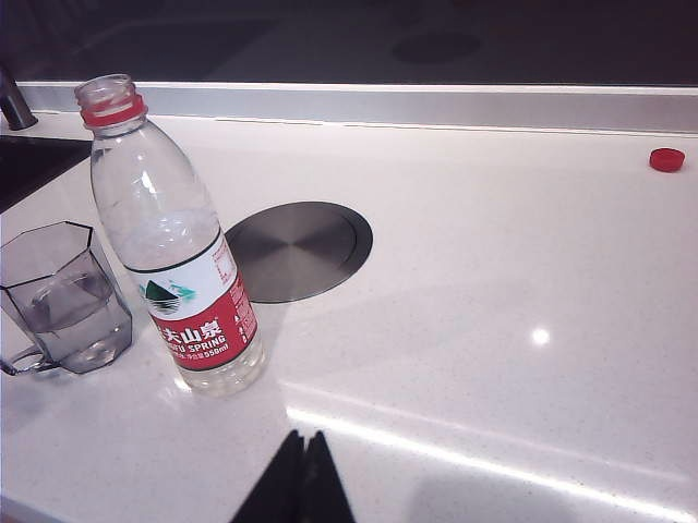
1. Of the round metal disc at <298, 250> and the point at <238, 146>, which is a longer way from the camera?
The point at <238, 146>.
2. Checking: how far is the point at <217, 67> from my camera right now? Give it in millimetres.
778 millimetres.
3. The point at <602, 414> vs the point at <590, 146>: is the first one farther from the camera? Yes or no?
No.
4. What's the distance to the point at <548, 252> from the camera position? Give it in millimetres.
456 millimetres.
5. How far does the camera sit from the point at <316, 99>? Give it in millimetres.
727 millimetres.
